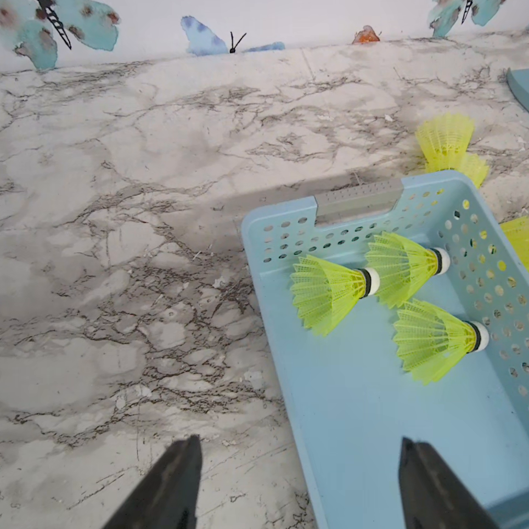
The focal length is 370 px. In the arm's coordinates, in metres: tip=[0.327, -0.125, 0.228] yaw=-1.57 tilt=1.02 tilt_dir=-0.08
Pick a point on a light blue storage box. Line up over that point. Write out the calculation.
Light blue storage box: at (517, 421)
Going straight down, the gripper lands at: (262, 476)
Error right in the picture ≈ 0.217 m
Error up in the picture ≈ 0.038 m
Picture right, in the arm's axes = (cos(yaw), sin(yaw)) = (cos(-1.57), sin(-1.57)) = (0.001, -1.000)
Picture up, in the arm's axes = (-sin(yaw), cos(yaw)) = (1.000, 0.001)
Move = error right · picture right + error up · picture up = 0.217 · (0.001, -1.000) + 0.038 · (1.000, 0.001) = (0.038, -0.217) m
Goal = tip + move = (0.327, -0.125) + (0.038, -0.217) = (0.365, -0.342) m
Length of the move = √(0.038² + (-0.217)²) = 0.220 m
Lined up already (within 0.02 m)? 0.220 ≥ 0.02, so no
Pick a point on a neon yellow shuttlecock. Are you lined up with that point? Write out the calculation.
Neon yellow shuttlecock: at (437, 339)
Going straight down, the gripper lands at: (262, 476)
Error right in the picture ≈ 0.143 m
Error up in the picture ≈ 0.094 m
Picture right, in the arm's axes = (cos(yaw), sin(yaw)) = (cos(-1.57), sin(-1.57)) = (0.001, -1.000)
Picture up, in the arm's axes = (-sin(yaw), cos(yaw)) = (1.000, 0.001)
Move = error right · picture right + error up · picture up = 0.143 · (0.001, -1.000) + 0.094 · (1.000, 0.001) = (0.094, -0.143) m
Goal = tip + move = (0.327, -0.125) + (0.094, -0.143) = (0.421, -0.268) m
Length of the move = √(0.094² + (-0.143)²) = 0.171 m
Lined up (within 0.02 m)? 0.171 ≥ 0.02, so no
